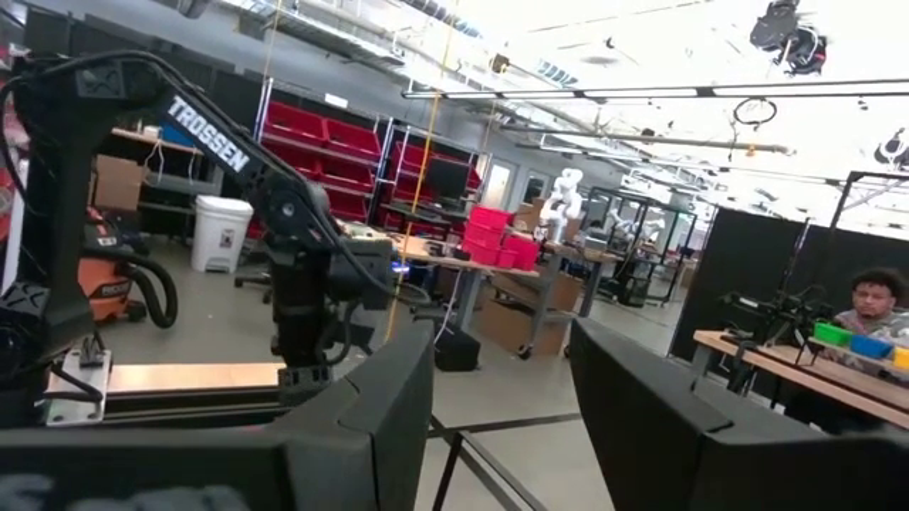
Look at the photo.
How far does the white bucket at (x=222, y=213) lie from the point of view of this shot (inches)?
146.0 inches
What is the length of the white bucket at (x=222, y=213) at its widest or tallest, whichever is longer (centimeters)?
59.8 centimeters
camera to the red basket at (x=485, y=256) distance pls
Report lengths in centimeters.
306.0 centimeters
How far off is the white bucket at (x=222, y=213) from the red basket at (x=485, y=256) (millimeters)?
2219 millimeters
